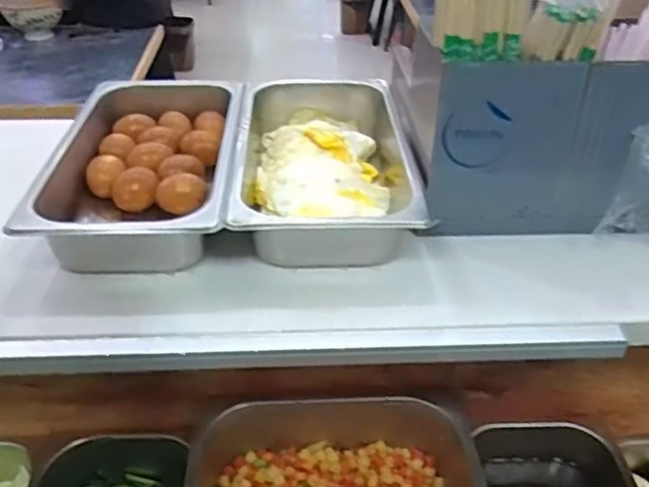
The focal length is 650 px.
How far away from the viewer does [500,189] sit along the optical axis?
59.5cm

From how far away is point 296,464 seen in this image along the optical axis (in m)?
0.666

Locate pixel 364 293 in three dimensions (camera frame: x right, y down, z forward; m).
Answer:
(0.035, 0.043, 0.558)

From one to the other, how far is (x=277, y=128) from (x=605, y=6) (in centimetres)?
39.5

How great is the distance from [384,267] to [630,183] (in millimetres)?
223

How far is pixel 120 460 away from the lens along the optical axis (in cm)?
69.5

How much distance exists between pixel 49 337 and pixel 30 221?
9.7cm

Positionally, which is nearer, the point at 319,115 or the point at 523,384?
the point at 523,384

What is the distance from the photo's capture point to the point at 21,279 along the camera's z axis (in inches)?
22.02

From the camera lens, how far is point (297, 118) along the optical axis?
0.787 m

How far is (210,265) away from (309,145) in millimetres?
196

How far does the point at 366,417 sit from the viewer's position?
0.697 metres

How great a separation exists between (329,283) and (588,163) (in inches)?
9.84

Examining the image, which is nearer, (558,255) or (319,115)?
(558,255)

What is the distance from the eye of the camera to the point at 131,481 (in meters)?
0.679

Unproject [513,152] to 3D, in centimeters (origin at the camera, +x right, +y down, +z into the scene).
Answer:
(16.7, -8.1, 57.6)

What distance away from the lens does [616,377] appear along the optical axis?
26.73 inches

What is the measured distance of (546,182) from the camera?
58.6 cm

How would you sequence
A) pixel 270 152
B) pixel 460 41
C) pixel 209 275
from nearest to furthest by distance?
1. pixel 460 41
2. pixel 209 275
3. pixel 270 152

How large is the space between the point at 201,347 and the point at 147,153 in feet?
0.874

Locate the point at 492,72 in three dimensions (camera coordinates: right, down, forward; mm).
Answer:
(136, -139, 528)

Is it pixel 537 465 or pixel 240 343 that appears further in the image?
pixel 537 465

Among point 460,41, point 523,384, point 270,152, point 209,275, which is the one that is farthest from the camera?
point 270,152
